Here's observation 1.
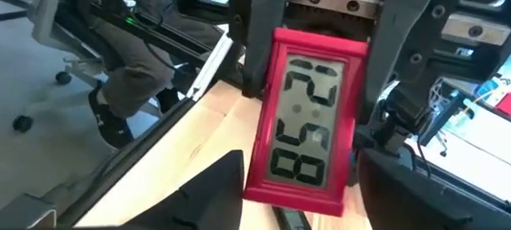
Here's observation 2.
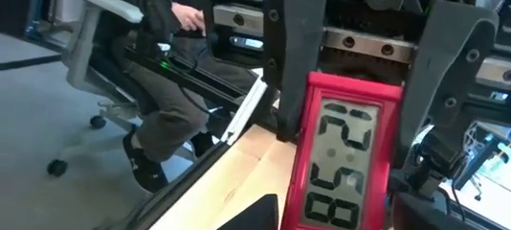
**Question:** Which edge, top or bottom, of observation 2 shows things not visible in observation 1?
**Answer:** top

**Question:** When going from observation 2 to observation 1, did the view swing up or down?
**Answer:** down

